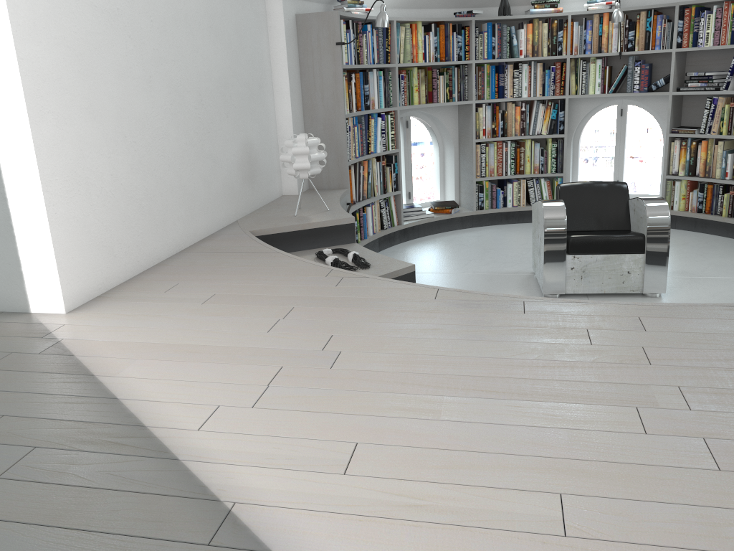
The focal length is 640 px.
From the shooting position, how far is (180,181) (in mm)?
3480

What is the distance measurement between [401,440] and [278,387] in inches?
18.3

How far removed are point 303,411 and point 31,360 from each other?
1059mm

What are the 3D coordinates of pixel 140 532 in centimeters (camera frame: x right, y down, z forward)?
(-46, 56, 129)

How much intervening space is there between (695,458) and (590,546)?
41cm

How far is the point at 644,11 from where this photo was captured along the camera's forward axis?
19.2 ft

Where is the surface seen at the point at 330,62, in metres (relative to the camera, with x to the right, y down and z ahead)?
(-0.29, -1.50, 4.94)

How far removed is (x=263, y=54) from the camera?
15.1ft

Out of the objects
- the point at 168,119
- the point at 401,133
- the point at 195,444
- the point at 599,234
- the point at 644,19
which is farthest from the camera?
the point at 401,133

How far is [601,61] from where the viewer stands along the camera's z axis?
242 inches

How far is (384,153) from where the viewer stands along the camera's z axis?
5759mm

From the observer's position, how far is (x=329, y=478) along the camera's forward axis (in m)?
1.43

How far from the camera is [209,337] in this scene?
227 cm

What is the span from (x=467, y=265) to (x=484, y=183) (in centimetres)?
152

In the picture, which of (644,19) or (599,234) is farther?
(644,19)

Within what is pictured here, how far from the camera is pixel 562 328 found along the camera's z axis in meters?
2.18

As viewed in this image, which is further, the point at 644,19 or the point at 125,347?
the point at 644,19

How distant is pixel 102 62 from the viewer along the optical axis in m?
2.81

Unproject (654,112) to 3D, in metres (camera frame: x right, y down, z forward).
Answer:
(2.90, -1.45, 6.41)

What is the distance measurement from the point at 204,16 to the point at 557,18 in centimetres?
402

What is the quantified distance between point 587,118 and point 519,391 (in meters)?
5.61

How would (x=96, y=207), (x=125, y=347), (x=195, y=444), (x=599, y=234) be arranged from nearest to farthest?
1. (x=195, y=444)
2. (x=125, y=347)
3. (x=96, y=207)
4. (x=599, y=234)

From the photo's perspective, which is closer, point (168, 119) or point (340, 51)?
point (168, 119)
